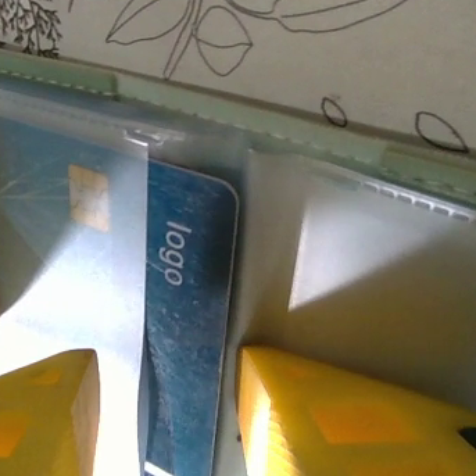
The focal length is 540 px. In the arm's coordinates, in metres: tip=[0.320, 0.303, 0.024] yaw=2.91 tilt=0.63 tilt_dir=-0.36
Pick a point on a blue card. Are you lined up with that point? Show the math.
Blue card: pixel (188, 292)
Spot straight below the gripper: (185, 358)
Gap right in the picture: about 0.001 m
Gap up in the picture: about 0.015 m
Picture right, in the arm's axes = (cos(yaw), sin(yaw)) = (cos(2.91), sin(2.91)) = (-0.973, 0.230)
Picture up, in the arm's axes = (-sin(yaw), cos(yaw)) = (-0.230, -0.973)
Move = gap right * picture right + gap up * picture up = 0.001 * (-0.973, 0.230) + 0.015 * (-0.230, -0.973) = (-0.004, -0.014) m
Target = tip + move = (0.320, 0.303) + (-0.004, -0.014) = (0.316, 0.289) m
Length of the move = sqrt((-0.004)^2 + (-0.014)^2) = 0.015 m
Lined up (within 0.02 m)? 0.015 < 0.02, so yes
